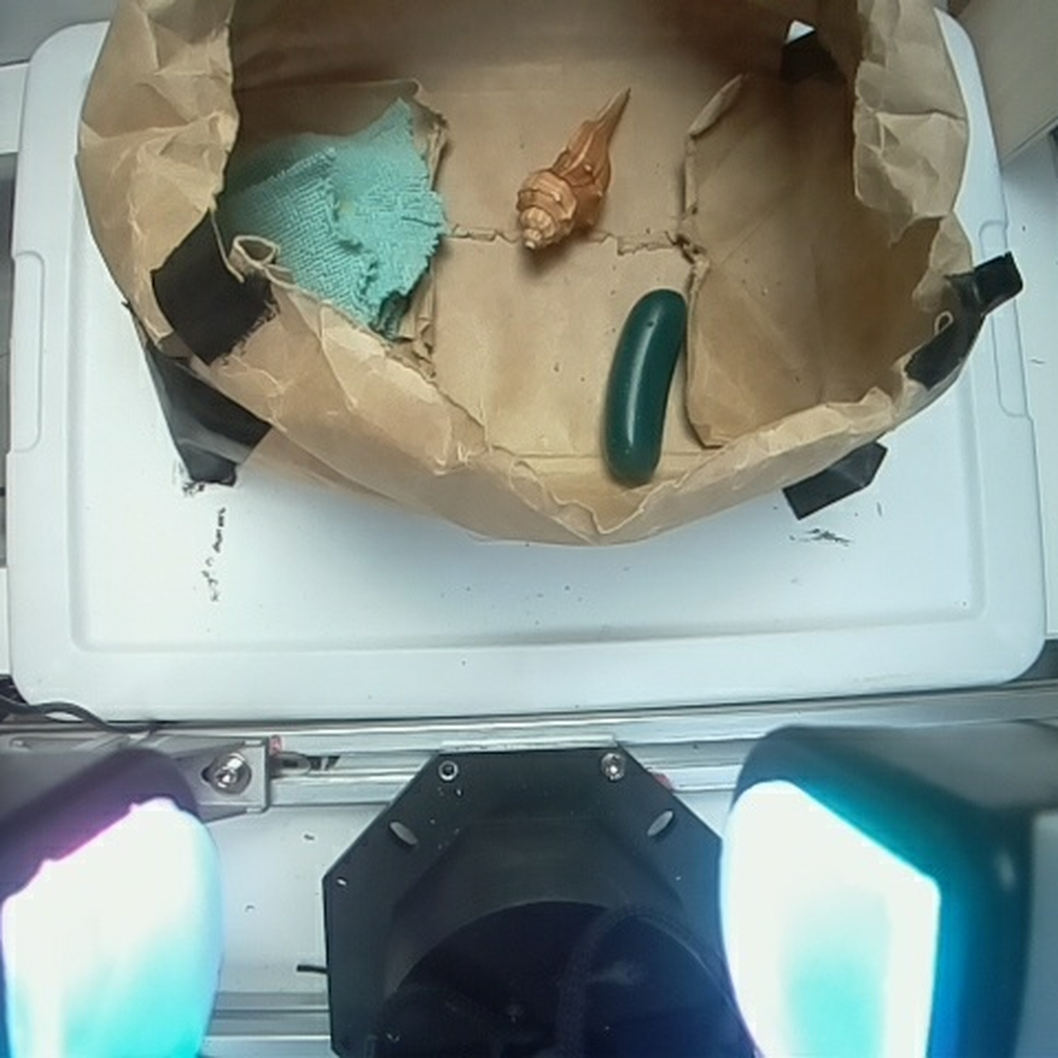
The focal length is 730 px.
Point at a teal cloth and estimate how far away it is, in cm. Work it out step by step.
Pixel: (349, 208)
Edge pixels: (272, 143), (434, 245)
Span in the image = sqrt((434 - 272)^2 + (245 - 143)^2) = 191 px
Physical span: about 7.4 cm
Distance from the camera = focal length * physical span / span in the image = 730 * 7.4 / 191 = 28.3 cm
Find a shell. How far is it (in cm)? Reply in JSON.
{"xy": [558, 197], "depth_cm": 26.2}
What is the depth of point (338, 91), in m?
0.279
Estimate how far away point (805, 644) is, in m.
0.274
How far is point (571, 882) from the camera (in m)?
0.205
